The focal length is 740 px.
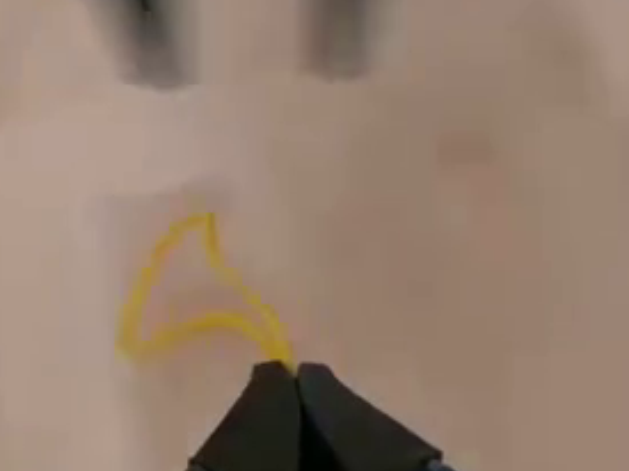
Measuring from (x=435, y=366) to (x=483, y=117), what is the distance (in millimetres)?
90

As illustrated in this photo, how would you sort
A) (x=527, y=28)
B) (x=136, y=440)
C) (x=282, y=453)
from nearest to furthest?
(x=282, y=453), (x=136, y=440), (x=527, y=28)

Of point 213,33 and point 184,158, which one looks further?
point 213,33

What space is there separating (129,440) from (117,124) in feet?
0.38

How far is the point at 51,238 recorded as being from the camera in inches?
9.90

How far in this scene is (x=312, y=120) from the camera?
0.27 m

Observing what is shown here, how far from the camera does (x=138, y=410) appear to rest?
225 millimetres

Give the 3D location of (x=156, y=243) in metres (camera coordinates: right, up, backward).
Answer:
(-0.054, -0.003, -0.249)

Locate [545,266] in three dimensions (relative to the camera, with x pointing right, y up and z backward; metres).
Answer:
(0.071, -0.010, -0.239)

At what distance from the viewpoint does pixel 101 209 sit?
0.839 ft

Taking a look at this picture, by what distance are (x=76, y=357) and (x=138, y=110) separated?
0.10m

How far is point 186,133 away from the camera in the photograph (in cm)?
26.7

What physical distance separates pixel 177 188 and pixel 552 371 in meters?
0.13

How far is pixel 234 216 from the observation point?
252 mm

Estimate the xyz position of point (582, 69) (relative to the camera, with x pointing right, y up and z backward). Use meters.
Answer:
(0.090, 0.056, -0.269)

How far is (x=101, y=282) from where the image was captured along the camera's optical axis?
24.4 cm

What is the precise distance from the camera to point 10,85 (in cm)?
28.1

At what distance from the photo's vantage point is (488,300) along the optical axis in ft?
0.77

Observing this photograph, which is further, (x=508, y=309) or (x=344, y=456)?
(x=508, y=309)

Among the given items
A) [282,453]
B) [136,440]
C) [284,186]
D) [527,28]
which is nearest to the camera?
[282,453]

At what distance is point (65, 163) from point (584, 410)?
0.19 metres

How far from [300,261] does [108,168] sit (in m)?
0.08

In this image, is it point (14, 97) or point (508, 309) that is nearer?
point (508, 309)
